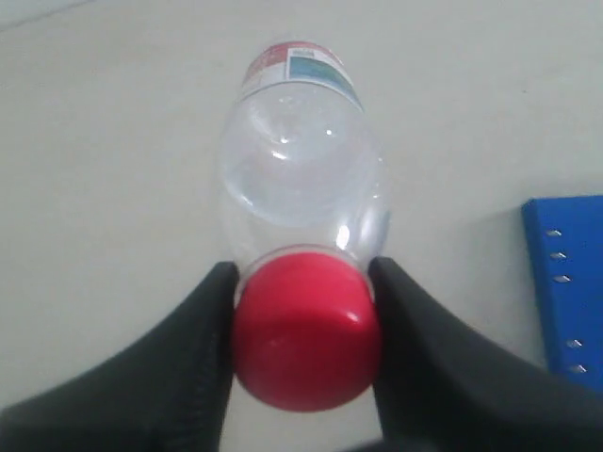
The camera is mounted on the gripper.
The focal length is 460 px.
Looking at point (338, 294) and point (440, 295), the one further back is point (440, 295).
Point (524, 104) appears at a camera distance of 18.2 inches.
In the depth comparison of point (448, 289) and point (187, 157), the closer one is point (448, 289).
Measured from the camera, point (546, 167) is 17.2 inches away.
